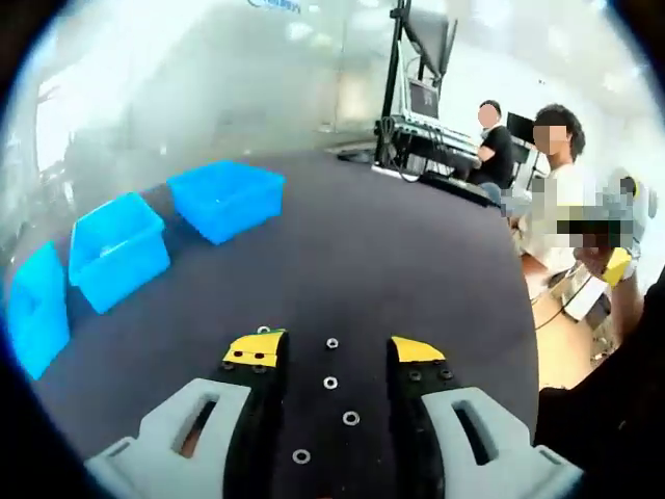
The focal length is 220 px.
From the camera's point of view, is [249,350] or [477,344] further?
[477,344]

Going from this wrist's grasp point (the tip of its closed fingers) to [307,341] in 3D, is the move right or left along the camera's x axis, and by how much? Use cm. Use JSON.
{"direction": "left", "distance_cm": 2.0}

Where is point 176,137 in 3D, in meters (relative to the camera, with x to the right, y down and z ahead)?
(-0.379, -0.237, 0.369)

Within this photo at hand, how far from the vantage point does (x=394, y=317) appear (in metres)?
0.173

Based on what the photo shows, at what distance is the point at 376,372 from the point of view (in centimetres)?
13.0

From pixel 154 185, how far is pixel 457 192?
0.727 meters

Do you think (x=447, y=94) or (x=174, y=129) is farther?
(x=447, y=94)

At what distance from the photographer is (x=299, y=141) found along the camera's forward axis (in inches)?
29.76

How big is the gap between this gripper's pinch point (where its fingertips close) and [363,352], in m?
0.041

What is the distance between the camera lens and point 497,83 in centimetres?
194.7

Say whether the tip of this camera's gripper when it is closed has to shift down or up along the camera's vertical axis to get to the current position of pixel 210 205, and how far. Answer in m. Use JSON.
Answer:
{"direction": "up", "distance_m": 0.086}

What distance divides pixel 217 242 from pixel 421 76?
56.58 inches

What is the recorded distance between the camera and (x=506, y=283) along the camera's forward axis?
22.1cm

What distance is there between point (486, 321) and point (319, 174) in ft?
1.357

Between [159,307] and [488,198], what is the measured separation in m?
0.632

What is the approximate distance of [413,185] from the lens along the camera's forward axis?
1.579 feet

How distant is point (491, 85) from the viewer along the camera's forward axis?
2.012m

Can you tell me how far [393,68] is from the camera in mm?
602

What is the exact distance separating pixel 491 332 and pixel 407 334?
91mm

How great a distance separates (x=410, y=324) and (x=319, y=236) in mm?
147

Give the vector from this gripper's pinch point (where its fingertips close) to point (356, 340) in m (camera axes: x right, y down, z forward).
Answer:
(0.016, 0.024, 0.027)

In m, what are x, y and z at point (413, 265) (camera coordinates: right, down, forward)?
(0.083, 0.029, 0.235)

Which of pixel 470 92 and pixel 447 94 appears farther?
pixel 447 94

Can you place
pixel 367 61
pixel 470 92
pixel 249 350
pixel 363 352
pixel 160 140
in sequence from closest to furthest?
pixel 249 350, pixel 363 352, pixel 160 140, pixel 367 61, pixel 470 92

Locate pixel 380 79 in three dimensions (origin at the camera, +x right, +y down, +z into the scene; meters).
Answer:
(0.249, -0.948, 1.042)

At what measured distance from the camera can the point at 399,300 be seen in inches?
7.46

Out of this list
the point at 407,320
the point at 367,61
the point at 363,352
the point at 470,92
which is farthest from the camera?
the point at 470,92
